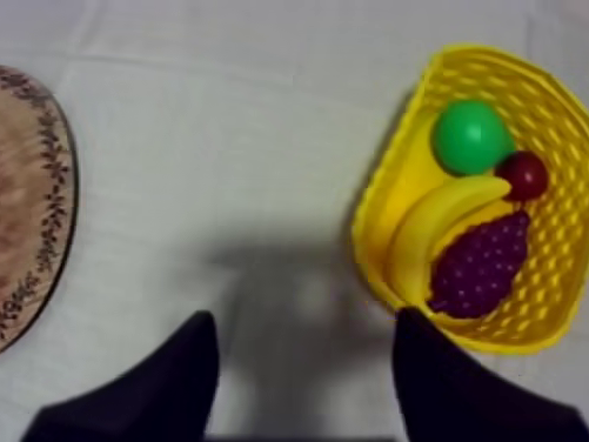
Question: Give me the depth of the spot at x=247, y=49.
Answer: I'd say 40 centimetres.

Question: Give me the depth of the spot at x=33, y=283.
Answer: I'd say 34 centimetres.

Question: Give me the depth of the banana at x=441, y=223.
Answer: I'd say 35 centimetres.

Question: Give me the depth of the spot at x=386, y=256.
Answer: I'd say 36 centimetres.

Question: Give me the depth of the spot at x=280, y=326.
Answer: I'd say 36 centimetres.

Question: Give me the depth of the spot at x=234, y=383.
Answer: I'd say 35 centimetres.

